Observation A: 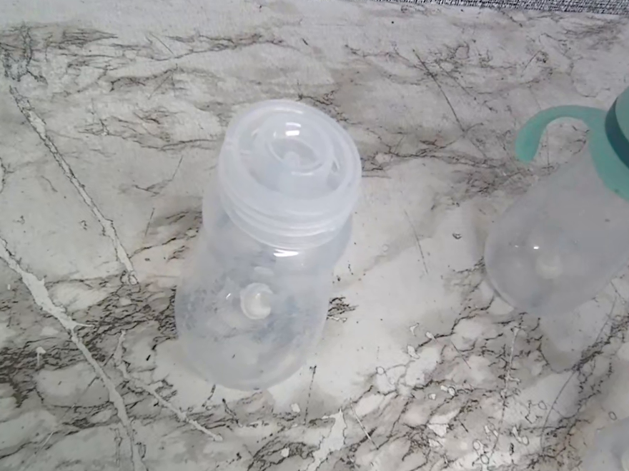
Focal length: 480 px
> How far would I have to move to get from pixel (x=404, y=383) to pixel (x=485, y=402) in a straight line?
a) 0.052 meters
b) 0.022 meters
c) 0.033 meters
a)
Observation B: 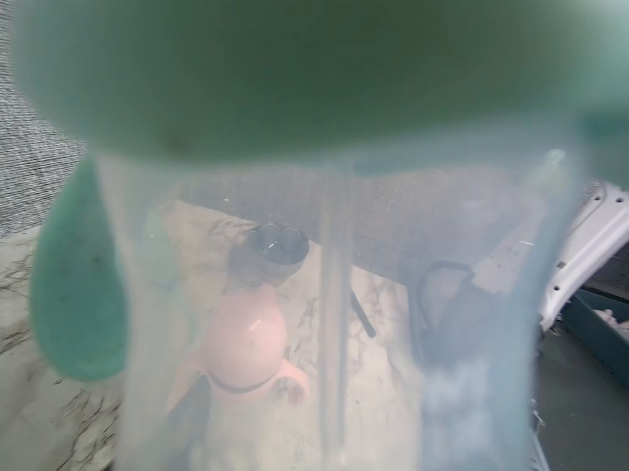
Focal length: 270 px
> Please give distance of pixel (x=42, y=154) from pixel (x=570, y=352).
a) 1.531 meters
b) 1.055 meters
b)
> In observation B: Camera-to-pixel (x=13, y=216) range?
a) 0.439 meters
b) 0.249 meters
a)
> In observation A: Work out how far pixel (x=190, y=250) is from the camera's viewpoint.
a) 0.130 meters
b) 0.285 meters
b)
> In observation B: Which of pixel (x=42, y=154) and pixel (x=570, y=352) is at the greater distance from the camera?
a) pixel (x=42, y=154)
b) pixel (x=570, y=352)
b)
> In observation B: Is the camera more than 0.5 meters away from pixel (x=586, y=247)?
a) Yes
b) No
b)
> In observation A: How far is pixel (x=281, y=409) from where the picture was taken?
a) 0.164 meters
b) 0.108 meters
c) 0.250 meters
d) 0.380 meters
c)
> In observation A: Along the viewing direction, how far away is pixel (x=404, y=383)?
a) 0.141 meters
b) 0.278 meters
b)
